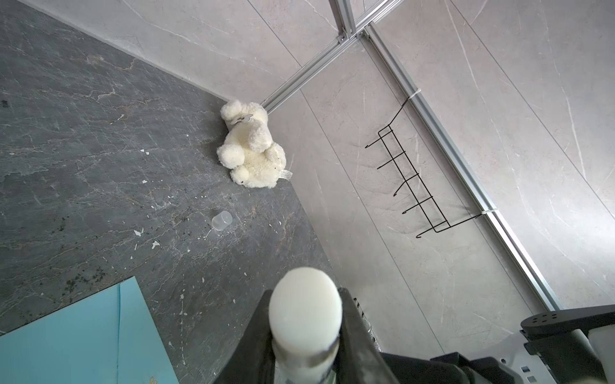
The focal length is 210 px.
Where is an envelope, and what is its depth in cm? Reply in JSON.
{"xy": [97, 341], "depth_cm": 19.8}
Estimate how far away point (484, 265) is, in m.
0.61
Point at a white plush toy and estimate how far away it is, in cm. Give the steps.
Position in the image: (248, 152)
Edges: (248, 187), (256, 103)
Apparent span = √((256 - 248)² + (187 - 103)²) = 84 px
Actual span ≈ 20.9 cm
Depth = focal length · actual span / apparent span = 210 · 20.9 / 84 = 52.2 cm
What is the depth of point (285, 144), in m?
0.84
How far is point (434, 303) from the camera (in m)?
0.65
